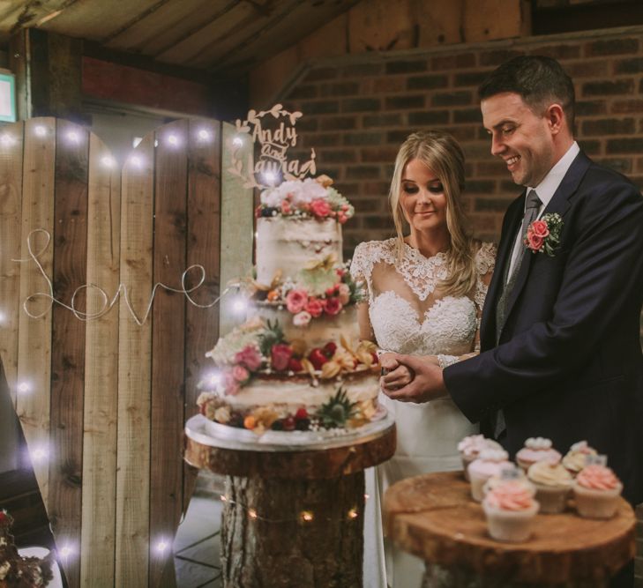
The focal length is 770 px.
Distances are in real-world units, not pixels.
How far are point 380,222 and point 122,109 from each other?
1644mm

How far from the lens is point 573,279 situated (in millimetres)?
2500

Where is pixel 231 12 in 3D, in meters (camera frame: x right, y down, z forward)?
(-0.48, -1.52, 4.15)

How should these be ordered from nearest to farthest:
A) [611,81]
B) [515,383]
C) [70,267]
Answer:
[515,383] → [70,267] → [611,81]

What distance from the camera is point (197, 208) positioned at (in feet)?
11.2

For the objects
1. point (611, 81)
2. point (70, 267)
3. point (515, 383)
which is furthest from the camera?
point (611, 81)

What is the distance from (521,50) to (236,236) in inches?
79.2

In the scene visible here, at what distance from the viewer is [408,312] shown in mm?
3293

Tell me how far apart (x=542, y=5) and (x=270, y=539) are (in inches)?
132

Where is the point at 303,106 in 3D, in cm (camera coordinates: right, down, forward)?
(-11, -117, 479)

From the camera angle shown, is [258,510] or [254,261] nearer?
[258,510]

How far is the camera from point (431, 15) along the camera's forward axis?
4477 millimetres

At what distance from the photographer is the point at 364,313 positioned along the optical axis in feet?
11.5

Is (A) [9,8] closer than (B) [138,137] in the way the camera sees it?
Yes

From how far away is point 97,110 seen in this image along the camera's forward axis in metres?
4.37

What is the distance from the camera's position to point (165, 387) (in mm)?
3404

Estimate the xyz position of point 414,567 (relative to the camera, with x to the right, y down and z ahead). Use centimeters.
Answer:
(39, 115, 323)

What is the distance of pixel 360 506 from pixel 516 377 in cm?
71

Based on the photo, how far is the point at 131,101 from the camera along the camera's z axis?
14.1 feet

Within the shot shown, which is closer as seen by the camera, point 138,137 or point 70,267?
point 70,267

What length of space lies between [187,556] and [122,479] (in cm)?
129

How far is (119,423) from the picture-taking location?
11.1ft

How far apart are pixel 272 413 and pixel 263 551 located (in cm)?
53
